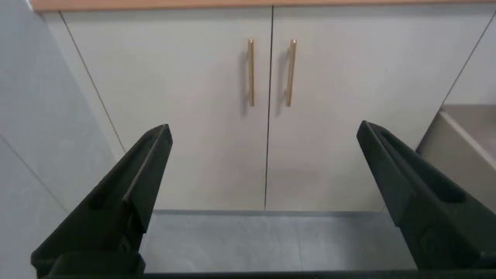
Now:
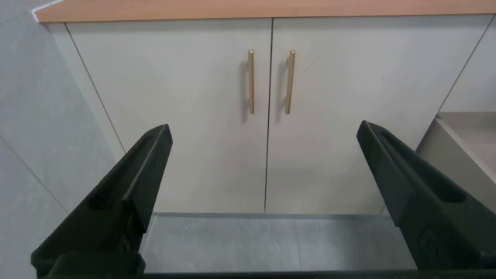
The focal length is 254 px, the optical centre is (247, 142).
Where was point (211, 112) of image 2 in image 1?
[210, 106]
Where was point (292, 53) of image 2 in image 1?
[293, 43]
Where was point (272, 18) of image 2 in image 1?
[272, 6]
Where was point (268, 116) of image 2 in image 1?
[268, 110]
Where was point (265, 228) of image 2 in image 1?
[265, 226]
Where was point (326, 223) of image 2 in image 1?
[327, 221]
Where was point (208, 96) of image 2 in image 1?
[208, 89]
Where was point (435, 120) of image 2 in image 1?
[439, 114]
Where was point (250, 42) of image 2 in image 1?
[250, 31]
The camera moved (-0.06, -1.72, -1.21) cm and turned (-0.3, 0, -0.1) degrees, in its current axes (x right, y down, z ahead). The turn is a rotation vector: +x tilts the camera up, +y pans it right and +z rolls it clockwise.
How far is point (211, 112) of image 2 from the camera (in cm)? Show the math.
Same point in image 1: (210, 106)
Lens distortion: small
Corrected for the turn = (210, 106) rotated by (0.3, 0, 0.1) degrees = (210, 105)
Shift in y = 105 - 112 = -7 px, too small to triangulate
Depth ~ 60.7 cm
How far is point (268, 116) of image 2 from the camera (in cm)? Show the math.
Same point in image 1: (268, 110)
Lens distortion: small
Corrected for the turn = (268, 110) rotated by (0.3, 0, 0.1) degrees = (268, 109)
Shift in y = 109 - 116 = -7 px, too small to triangulate
Depth ~ 61.3 cm
